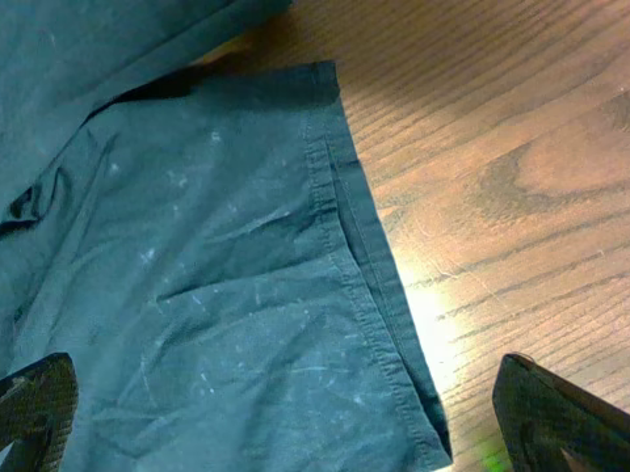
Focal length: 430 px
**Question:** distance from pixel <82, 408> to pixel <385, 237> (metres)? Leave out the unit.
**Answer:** 0.227

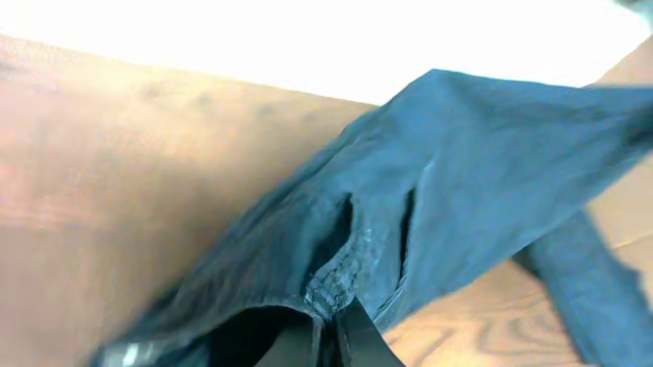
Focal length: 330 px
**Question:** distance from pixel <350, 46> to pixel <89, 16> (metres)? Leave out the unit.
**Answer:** 0.458

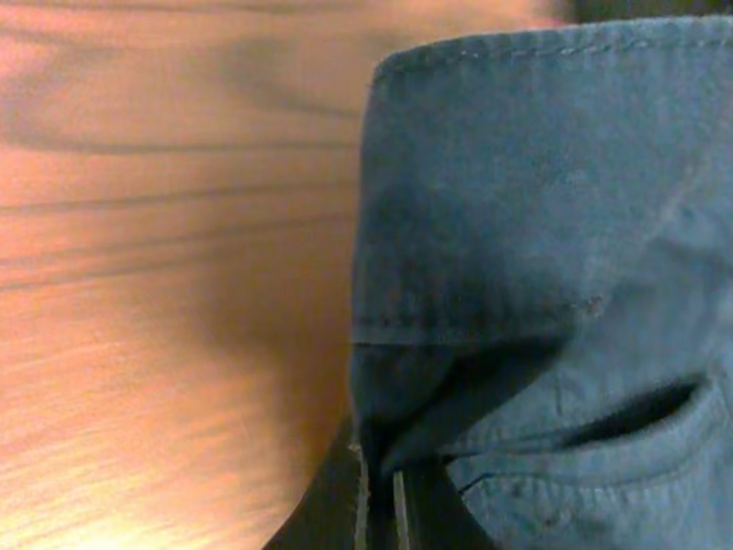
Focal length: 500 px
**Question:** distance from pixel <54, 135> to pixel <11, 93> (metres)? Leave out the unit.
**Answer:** 0.022

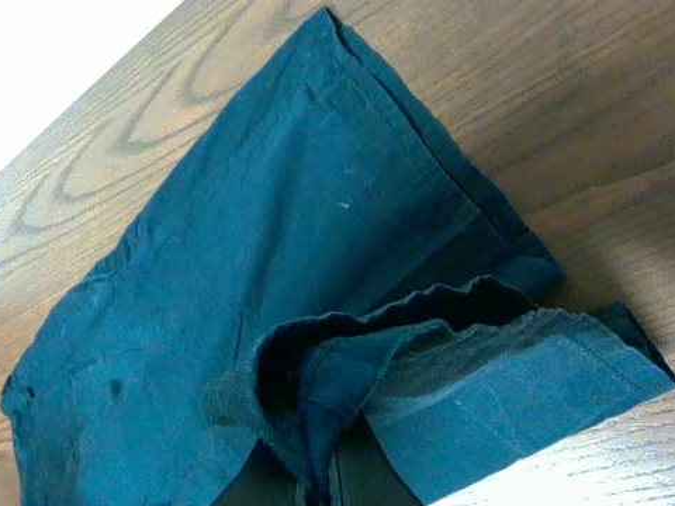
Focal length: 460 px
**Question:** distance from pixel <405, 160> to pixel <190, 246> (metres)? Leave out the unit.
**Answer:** 0.185

